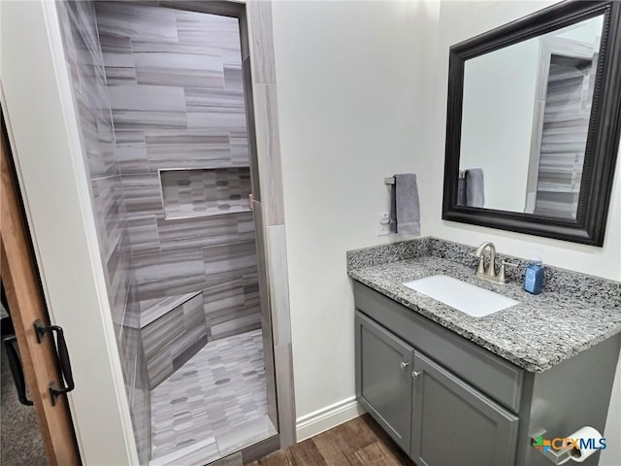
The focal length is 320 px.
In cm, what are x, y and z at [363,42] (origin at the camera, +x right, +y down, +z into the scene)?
(26, -94, 158)

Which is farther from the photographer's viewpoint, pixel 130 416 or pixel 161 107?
pixel 161 107

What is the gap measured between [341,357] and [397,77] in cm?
159

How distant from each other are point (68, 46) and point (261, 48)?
0.69 m

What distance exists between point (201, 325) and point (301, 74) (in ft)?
7.15

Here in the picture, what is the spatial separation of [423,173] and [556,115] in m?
0.68

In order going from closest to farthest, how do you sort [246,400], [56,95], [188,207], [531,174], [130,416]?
[56,95] < [130,416] < [531,174] < [246,400] < [188,207]

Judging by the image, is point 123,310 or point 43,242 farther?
point 123,310

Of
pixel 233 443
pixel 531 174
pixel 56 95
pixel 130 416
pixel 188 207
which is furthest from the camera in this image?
pixel 188 207

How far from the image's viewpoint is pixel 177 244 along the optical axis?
257 centimetres

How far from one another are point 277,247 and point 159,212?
1380 mm

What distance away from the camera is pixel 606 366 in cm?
120

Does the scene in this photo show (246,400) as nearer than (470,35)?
No

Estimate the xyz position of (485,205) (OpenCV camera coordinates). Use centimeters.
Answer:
(91, -14, 166)

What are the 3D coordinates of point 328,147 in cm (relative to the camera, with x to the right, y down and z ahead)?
(9, -43, 159)

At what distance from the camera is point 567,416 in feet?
3.71

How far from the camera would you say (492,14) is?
1495 mm

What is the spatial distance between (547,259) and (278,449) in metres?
1.67

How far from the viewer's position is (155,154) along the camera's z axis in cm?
238

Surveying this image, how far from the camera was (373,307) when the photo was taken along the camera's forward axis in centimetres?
167

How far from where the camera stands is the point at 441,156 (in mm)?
1850

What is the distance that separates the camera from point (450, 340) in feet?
4.00

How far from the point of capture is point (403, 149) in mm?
1797
